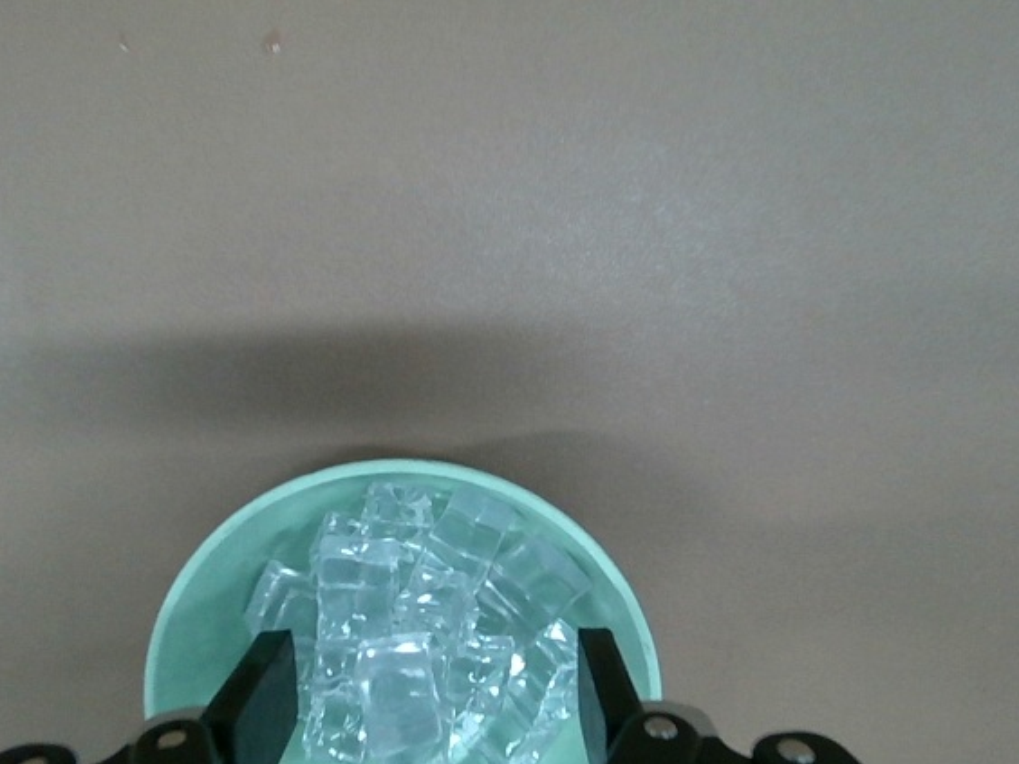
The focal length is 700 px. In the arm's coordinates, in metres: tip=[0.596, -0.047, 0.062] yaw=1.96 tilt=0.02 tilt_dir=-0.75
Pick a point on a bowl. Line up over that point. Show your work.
Bowl: pixel (197, 593)
Spot straight below the gripper: (445, 591)
Offset right in the image ≈ -0.065 m
Offset up in the image ≈ 0.007 m
Image right, in the arm's axes = (cos(yaw), sin(yaw)) = (cos(1.96), sin(1.96)) = (-0.379, 0.925)
Image up, in the arm's axes = (-sin(yaw), cos(yaw)) = (-0.925, -0.379)
Move = offset right * image right + offset up * image up = -0.065 * (-0.379, 0.925) + 0.007 * (-0.925, -0.379) = (0.018, -0.063) m
New position = tip + move = (0.596, -0.047) + (0.018, -0.063) = (0.614, -0.110) m
Length of the move = sqrt(0.018^2 + (-0.063)^2) = 0.066 m
Already lined up (within 0.02 m)? 0.066 >= 0.02, so no
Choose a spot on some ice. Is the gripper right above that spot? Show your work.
Ice: pixel (423, 622)
Spot straight below the gripper: (445, 591)
Offset right in the image ≈ -0.007 m
Offset up in the image ≈ -0.010 m
Image right, in the arm's axes = (cos(yaw), sin(yaw)) = (cos(1.96), sin(1.96)) = (-0.379, 0.925)
Image up, in the arm's axes = (-sin(yaw), cos(yaw)) = (-0.925, -0.379)
Move = offset right * image right + offset up * image up = -0.007 * (-0.379, 0.925) + (-0.010) * (-0.925, -0.379) = (0.012, -0.003) m
New position = tip + move = (0.596, -0.047) + (0.012, -0.003) = (0.608, -0.050) m
Length of the move = sqrt(0.012^2 + (-0.003)^2) = 0.012 m
Lined up (within 0.02 m)? 0.012 < 0.02, so yes
